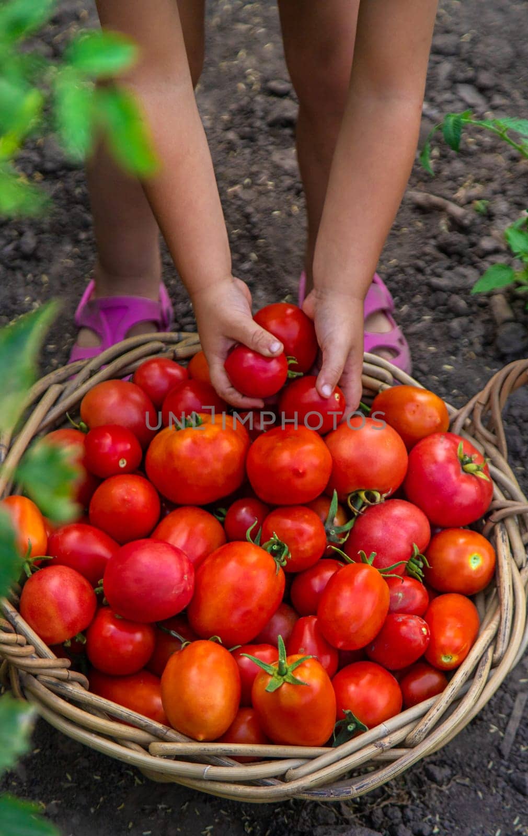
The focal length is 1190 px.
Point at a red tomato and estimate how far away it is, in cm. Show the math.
Location: (235, 593)
Edges: (205, 637), (263, 548)
Size in the image = sqrt((263 - 205)^2 + (637 - 548)^2) = 106 px
True size: about 6.3 cm
Depth = focal length * true size / size in the image = 1190 * 6.3 / 106 = 70.7 cm
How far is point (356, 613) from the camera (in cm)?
69.4
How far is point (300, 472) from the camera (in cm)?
73.1
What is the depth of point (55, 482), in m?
0.369
